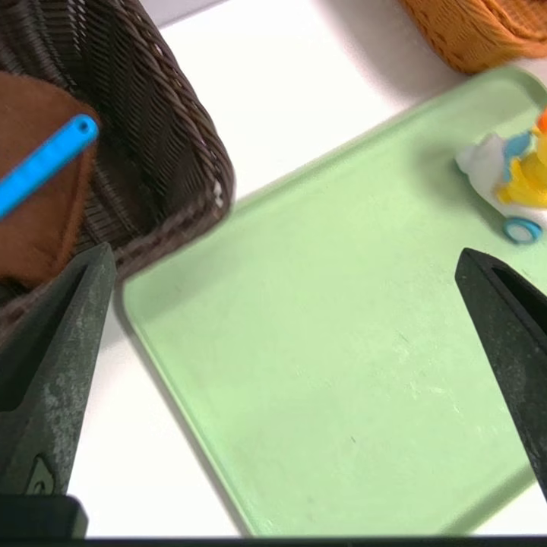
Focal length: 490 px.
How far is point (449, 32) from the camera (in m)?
0.374
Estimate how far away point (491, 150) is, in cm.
34.7
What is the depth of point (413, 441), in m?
0.332
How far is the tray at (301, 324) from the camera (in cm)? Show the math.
Actual span: about 27.1 cm
Edges: (306, 167), (527, 485)
Apparent span = sqrt((527 - 306)^2 + (485 - 167)^2) = 387 px
Depth = focal length * actual span / apparent span = 490 * 27.1 / 387 = 34.3 cm
